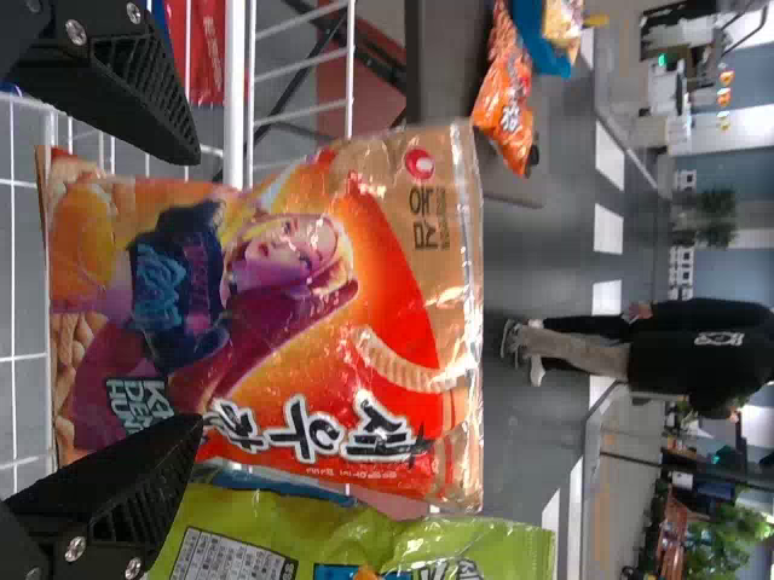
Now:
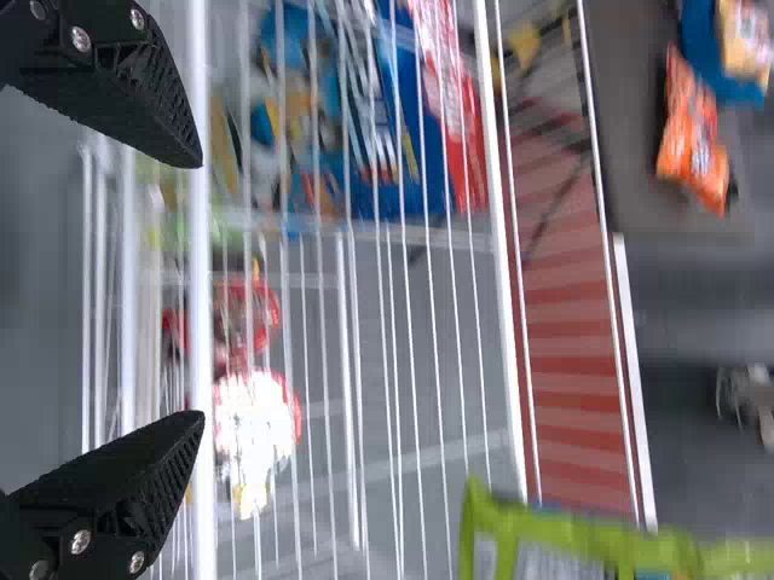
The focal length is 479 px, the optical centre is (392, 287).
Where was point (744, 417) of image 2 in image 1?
[520, 357]
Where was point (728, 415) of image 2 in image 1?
[508, 354]
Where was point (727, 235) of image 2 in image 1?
[524, 197]
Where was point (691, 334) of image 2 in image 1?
[489, 286]
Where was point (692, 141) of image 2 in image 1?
[505, 99]
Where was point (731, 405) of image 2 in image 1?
[511, 347]
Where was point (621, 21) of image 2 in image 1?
out of view
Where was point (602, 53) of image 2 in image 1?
out of view
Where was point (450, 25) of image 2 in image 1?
out of view
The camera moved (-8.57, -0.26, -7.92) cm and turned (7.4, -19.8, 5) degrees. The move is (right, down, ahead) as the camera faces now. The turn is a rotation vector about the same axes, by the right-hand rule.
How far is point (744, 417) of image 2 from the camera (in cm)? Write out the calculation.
Same point in image 1: (520, 357)
Lens distortion: small
With the camera's turn undone = (520, 357) rotated by (-7.4, 19.8, -5) degrees = (743, 419)
Shift in y = 419 - 417 = 2 px, too small to triangulate
Estimated depth ≈ 283.4 cm
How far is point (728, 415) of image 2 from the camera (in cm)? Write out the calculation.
Same point in image 1: (508, 354)
Lens distortion: small
With the camera's turn undone = (508, 354) rotated by (-7.4, 19.8, -5) degrees = (725, 416)
Shift in x = 725 - 728 = -3 px, too small to triangulate
Estimated depth ≈ 281.1 cm
